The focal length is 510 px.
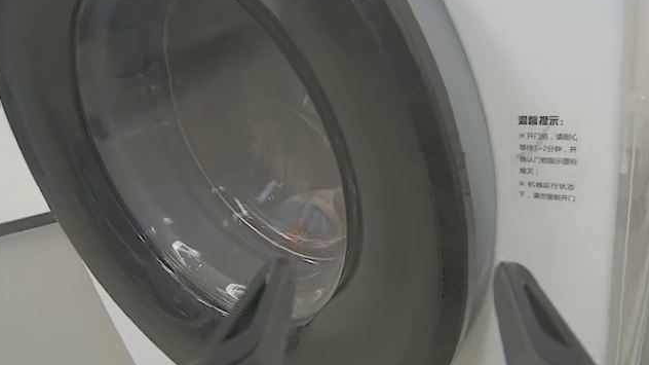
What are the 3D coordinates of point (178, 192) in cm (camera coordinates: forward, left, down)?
(50.3, 13.9, 1.0)

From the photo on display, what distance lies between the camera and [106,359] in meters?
0.94

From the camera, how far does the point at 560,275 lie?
10.20 inches

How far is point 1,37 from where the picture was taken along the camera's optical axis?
0.43m

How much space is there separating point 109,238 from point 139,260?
35 millimetres

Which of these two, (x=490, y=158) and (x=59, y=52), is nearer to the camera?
(x=490, y=158)

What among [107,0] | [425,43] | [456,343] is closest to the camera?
[425,43]

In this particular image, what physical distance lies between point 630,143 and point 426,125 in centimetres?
9.9

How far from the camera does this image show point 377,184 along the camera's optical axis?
0.867 feet

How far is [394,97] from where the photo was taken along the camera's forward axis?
0.755ft

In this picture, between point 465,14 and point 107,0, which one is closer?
point 465,14

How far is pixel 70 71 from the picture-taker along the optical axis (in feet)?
1.45

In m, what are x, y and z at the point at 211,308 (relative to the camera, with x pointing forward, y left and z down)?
(0.464, 0.101, 0.115)

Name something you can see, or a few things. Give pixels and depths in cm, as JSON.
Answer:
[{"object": "door", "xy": [399, 132], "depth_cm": 23.8}]

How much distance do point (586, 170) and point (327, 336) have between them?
21.0 centimetres

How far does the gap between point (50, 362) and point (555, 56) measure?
104.0 cm

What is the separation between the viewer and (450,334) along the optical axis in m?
0.27

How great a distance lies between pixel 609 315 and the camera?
256mm
